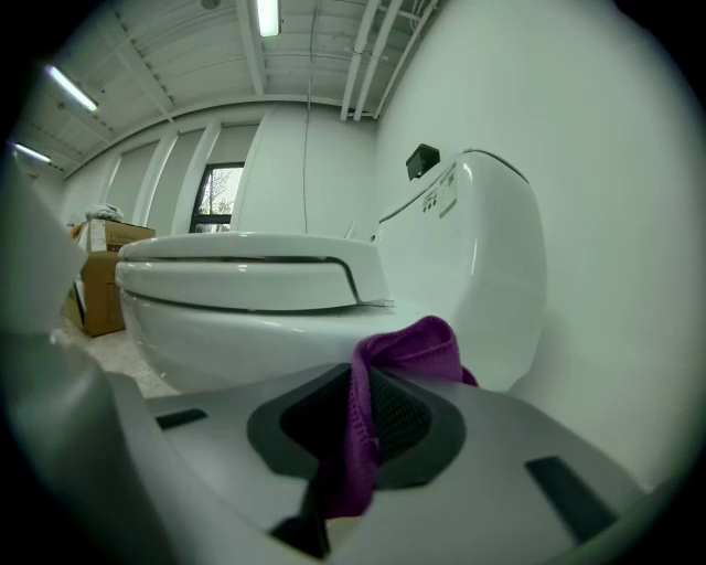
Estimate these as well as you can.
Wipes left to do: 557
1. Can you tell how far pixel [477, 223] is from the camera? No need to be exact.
0.15 m
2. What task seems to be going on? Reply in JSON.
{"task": "wiping the toilet with a purple cloth"}
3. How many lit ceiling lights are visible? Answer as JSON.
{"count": 3}
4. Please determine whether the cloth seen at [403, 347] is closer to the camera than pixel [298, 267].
Yep
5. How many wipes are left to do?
There are 557 wipes left to do.
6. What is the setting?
It is an indoor room with white walls, a toilet and exposed ceiling beams.
